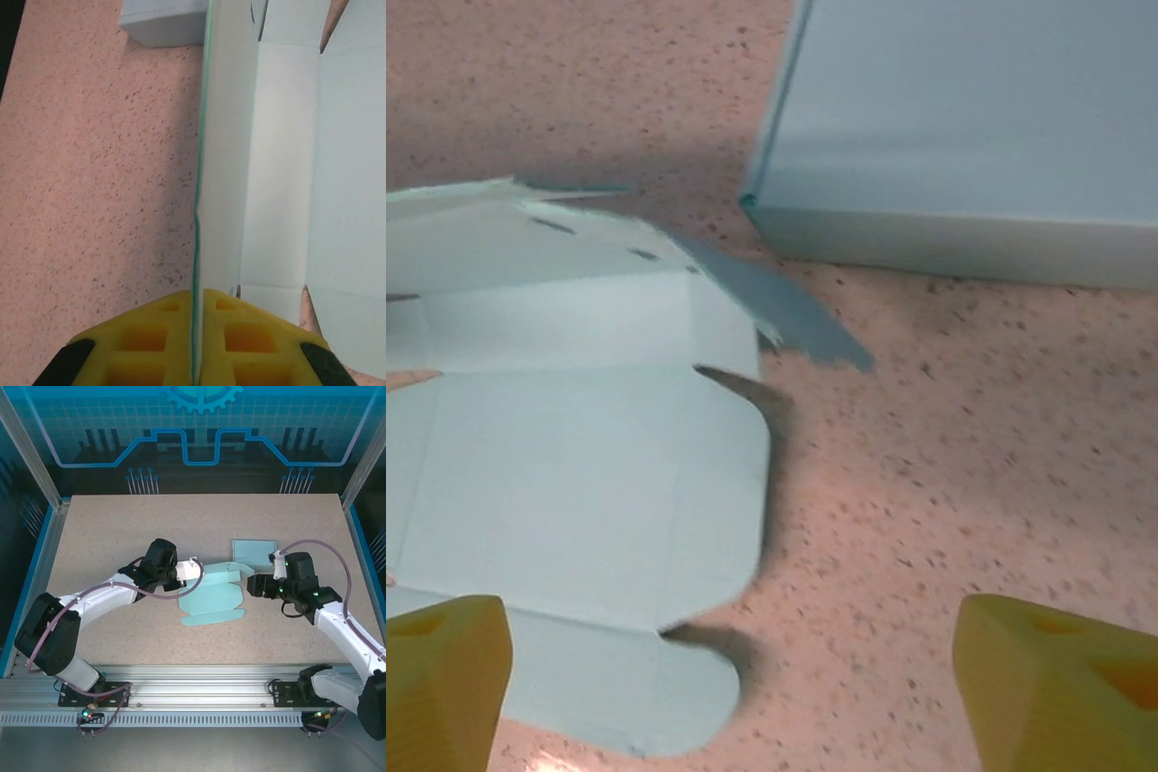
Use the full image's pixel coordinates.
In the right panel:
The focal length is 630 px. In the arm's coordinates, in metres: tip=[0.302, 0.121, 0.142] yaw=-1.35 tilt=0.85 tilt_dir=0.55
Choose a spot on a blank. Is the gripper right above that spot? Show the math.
Blank: pixel (558, 483)
Spot straight below the gripper: (869, 613)
Gap right in the picture ≈ -0.126 m
Gap up in the picture ≈ 0.054 m
Picture right, in the arm's axes = (cos(yaw), sin(yaw)) = (cos(-1.35), sin(-1.35)) = (0.219, -0.976)
Picture up, in the arm's axes = (-sin(yaw), cos(yaw)) = (0.976, 0.219)
Move = gap right · picture right + gap up · picture up = -0.126 · (0.219, -0.976) + 0.054 · (0.976, 0.219) = (0.025, 0.135) m
New position = tip + move = (0.302, 0.121) + (0.025, 0.135) = (0.327, 0.256) m
Distance to move = √(0.025² + 0.135²) = 0.137 m
Lined up (within 0.02 m)? 0.137 ≥ 0.02, so no
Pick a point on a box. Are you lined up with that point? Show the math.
Box: pixel (1008, 131)
Spot straight below the gripper: (869, 613)
Gap right in the picture ≈ 0.063 m
Gap up in the picture ≈ 0.142 m
Picture right, in the arm's axes = (cos(yaw), sin(yaw)) = (cos(-1.35), sin(-1.35)) = (0.219, -0.976)
Picture up, in the arm's axes = (-sin(yaw), cos(yaw)) = (0.976, 0.219)
Move = gap right · picture right + gap up · picture up = 0.063 · (0.219, -0.976) + 0.142 · (0.976, 0.219) = (0.152, -0.030) m
New position = tip + move = (0.302, 0.121) + (0.152, -0.030) = (0.454, 0.091) m
Distance to move = √(0.152² + (-0.030)²) = 0.155 m
Lined up (within 0.02 m)? 0.155 ≥ 0.02, so no
